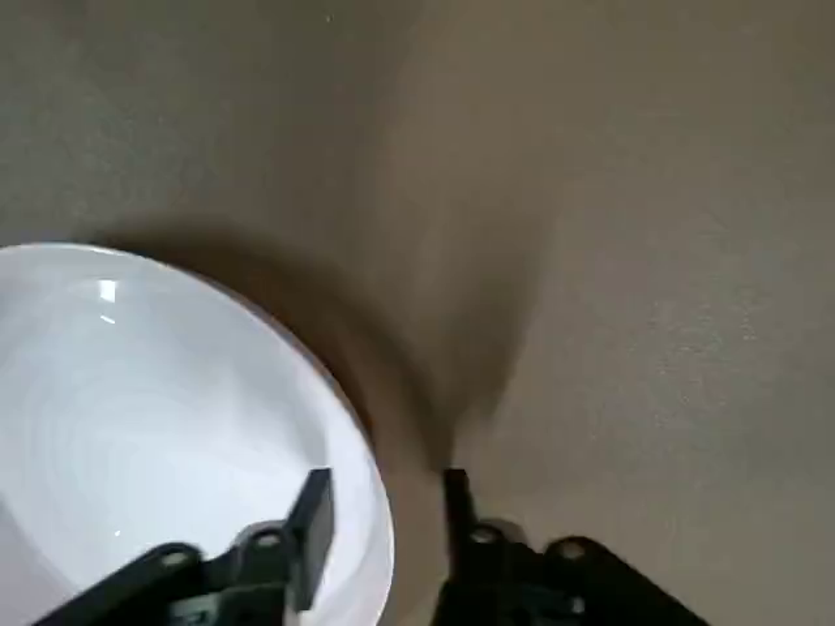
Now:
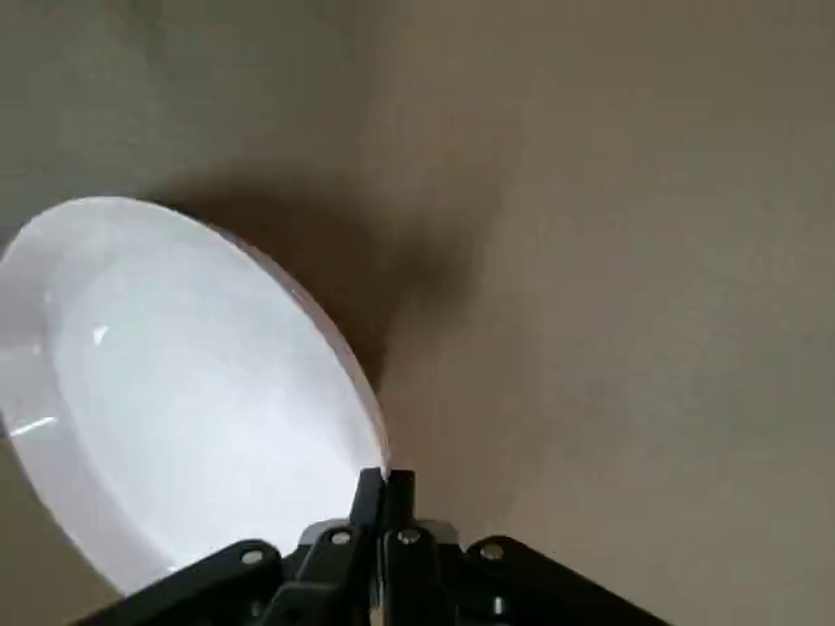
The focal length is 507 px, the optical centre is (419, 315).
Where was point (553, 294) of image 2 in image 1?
[565, 309]
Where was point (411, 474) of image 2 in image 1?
on the gripper
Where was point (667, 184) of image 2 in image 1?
[701, 173]
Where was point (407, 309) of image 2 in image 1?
[389, 331]
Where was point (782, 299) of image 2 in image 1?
out of view
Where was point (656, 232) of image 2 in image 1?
[689, 232]
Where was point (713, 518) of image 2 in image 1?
[757, 573]
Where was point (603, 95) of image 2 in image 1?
[623, 66]
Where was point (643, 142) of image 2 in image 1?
[673, 123]
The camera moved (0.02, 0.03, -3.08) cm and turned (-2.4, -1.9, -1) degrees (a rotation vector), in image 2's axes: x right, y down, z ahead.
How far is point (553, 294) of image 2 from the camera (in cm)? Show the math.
In image 1: (565, 309)
Lens distortion: small
With the camera's turn undone = (565, 309) rotated by (2.4, 1.9, 1) degrees = (584, 290)
Disparity in x = 584 − 553 = 31 px
Pixels from centre = 584 − 419 = 165 px
Depth = (focal length × move right − pixels from centre × move ahead) / disparity = (507 × 0.02 − 165 × (-3.08)) / 31 = (10.14 − (-508.2)) / 31 = 518.34 / 31 = 16.7 cm
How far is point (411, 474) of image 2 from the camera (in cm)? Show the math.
In image 1: it moves with the camera, so can't triangulate
Estimated depth ≈ 14.8 cm
